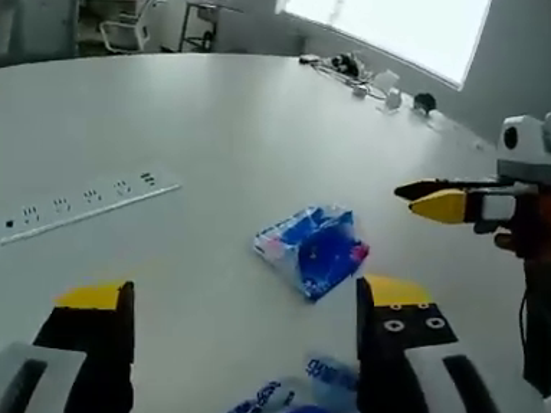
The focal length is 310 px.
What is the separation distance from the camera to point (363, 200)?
0.51 meters

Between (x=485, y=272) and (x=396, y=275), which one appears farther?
(x=485, y=272)

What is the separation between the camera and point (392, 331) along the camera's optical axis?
0.08 meters

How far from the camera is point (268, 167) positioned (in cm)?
50.0

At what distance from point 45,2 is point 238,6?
7.161ft

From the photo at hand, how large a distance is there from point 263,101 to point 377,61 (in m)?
1.71

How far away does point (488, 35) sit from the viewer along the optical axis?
1433 mm

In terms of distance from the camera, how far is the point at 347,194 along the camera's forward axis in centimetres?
51.1

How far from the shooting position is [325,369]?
23.7 centimetres

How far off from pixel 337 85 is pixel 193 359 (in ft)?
3.75

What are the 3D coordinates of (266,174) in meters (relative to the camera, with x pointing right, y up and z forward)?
(-0.014, 0.051, 0.484)

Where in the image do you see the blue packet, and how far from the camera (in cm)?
(310, 249), 34.6 cm

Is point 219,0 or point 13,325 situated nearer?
point 13,325

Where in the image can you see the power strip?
(75, 210)

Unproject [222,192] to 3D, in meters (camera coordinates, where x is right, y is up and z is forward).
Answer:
(-0.073, 0.019, 0.415)

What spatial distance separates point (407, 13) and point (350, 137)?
1.78 m

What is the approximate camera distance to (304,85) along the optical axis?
98.3 centimetres

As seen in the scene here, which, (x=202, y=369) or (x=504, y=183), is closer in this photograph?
(x=202, y=369)

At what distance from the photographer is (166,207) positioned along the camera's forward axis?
358 millimetres
